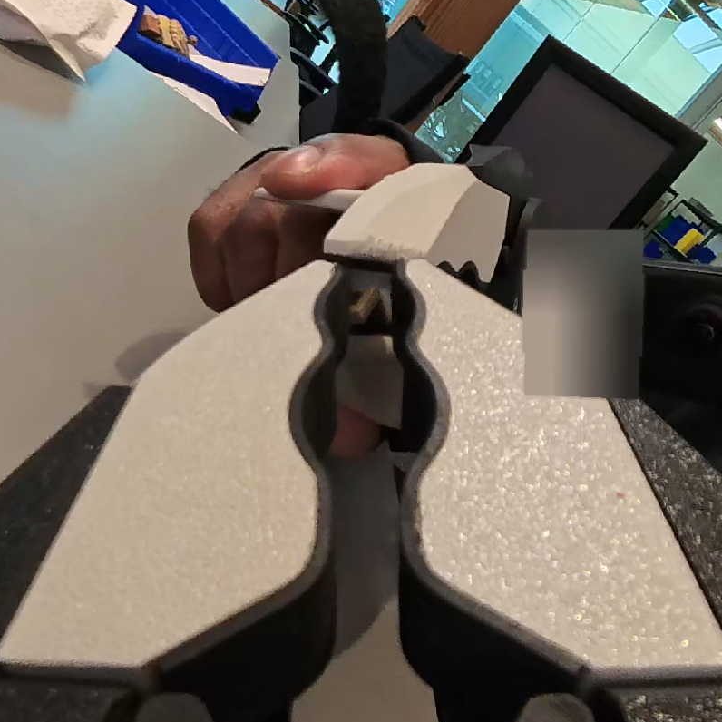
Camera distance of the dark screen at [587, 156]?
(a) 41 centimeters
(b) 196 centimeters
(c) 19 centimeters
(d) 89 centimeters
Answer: (d)
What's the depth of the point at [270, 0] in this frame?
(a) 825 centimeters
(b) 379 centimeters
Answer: (b)
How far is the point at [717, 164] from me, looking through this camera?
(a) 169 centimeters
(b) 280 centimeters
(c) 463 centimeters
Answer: (c)
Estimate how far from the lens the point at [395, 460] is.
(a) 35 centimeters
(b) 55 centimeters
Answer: (a)
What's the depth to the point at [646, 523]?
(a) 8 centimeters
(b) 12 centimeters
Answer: (a)
